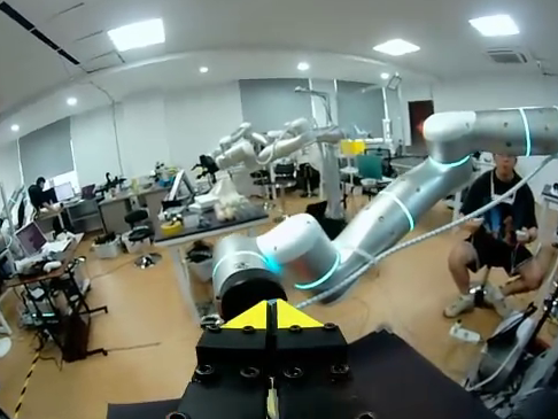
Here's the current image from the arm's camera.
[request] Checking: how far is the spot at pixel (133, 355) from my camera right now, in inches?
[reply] The spot at pixel (133, 355) sits about 48.5 inches away.
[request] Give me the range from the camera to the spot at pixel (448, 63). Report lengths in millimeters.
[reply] It's roughly 3319 millimeters from the lens.
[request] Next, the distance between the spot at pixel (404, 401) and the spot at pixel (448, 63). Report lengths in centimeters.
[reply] Estimated: 544.8 centimeters.
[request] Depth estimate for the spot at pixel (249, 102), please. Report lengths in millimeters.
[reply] Depth: 4721 millimeters.
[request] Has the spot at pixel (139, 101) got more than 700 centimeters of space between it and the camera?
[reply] no
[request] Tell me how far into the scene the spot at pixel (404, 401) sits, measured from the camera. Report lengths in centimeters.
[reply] The camera is 30.6 centimeters from the spot at pixel (404, 401).
